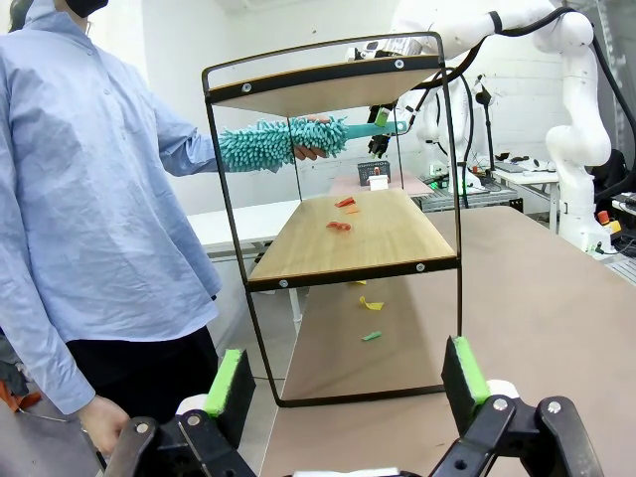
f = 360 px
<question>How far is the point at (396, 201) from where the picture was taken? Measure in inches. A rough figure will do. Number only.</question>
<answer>22</answer>
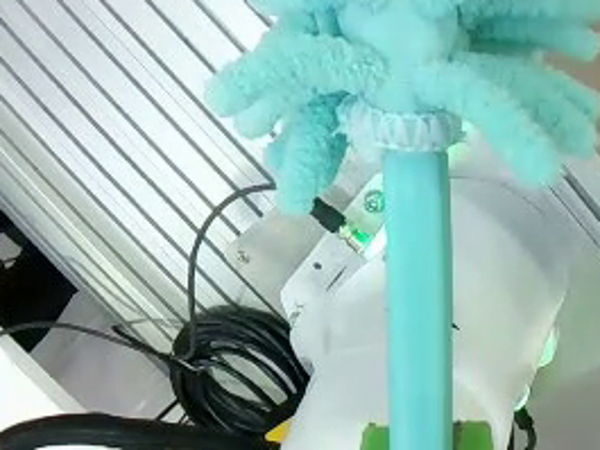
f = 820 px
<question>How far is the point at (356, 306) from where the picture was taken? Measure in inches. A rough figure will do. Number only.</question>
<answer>18</answer>
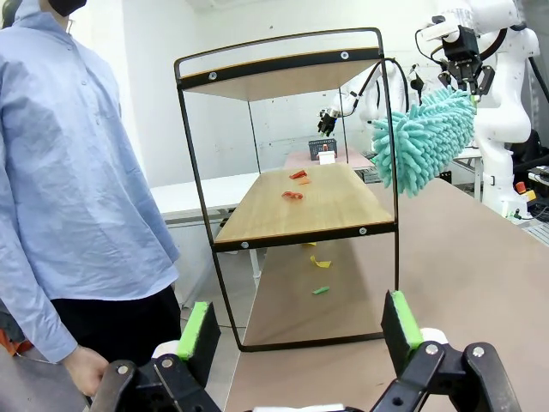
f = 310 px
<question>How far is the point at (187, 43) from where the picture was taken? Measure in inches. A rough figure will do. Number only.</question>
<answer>108</answer>
